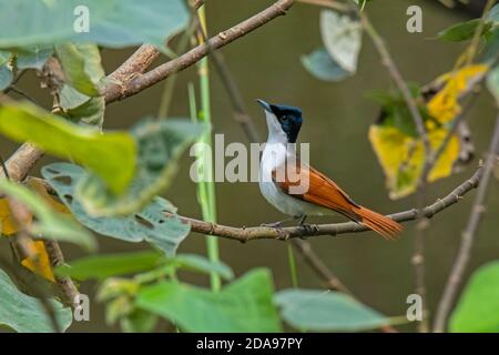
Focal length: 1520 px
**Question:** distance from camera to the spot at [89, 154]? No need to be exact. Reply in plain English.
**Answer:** It's roughly 75 cm from the lens.

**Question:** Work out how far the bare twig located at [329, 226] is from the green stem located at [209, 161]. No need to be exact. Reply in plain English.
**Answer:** I get 16 cm.

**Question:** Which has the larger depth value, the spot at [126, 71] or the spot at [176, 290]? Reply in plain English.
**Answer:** The farther one is the spot at [126, 71].

